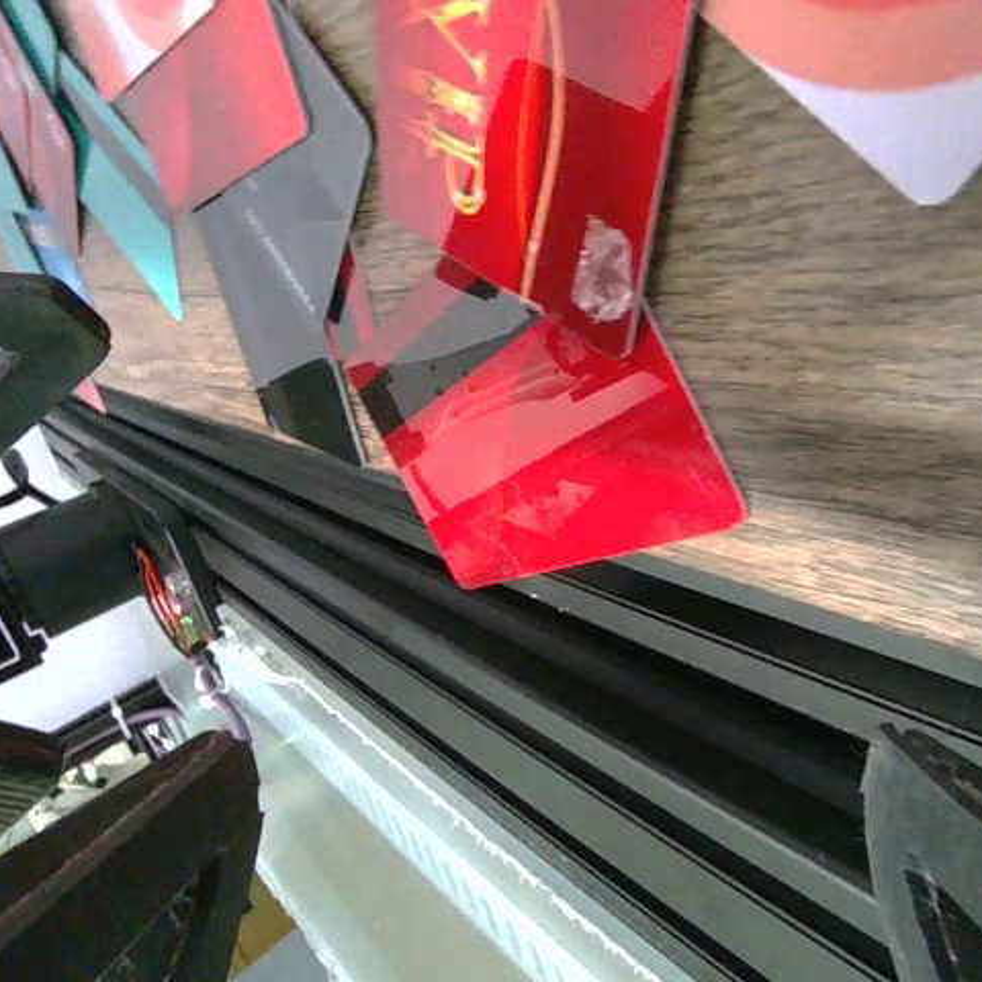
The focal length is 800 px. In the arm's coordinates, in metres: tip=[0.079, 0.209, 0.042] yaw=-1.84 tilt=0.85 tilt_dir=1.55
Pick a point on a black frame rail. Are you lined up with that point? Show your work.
Black frame rail: pixel (717, 696)
Spot straight below the gripper: (797, 593)
Offset right in the picture ≈ -0.013 m
Offset up in the picture ≈ -0.037 m
Picture right, in the arm's axes = (cos(yaw), sin(yaw)) = (cos(-1.84), sin(-1.84)) = (-0.266, -0.964)
Picture up, in the arm's axes = (-sin(yaw), cos(yaw)) = (0.964, -0.266)
Move = offset right × picture right + offset up × picture up = -0.013 × (-0.266, -0.964) + (-0.037) × (0.964, -0.266) = (-0.032, 0.022) m
Goal = tip + move = (0.079, 0.209) + (-0.032, 0.022) = (0.047, 0.231) m
Length of the move = √((-0.032)² + 0.022²) = 0.039 m
Lined up (within 0.02 m)? 0.039 ≥ 0.02, so no
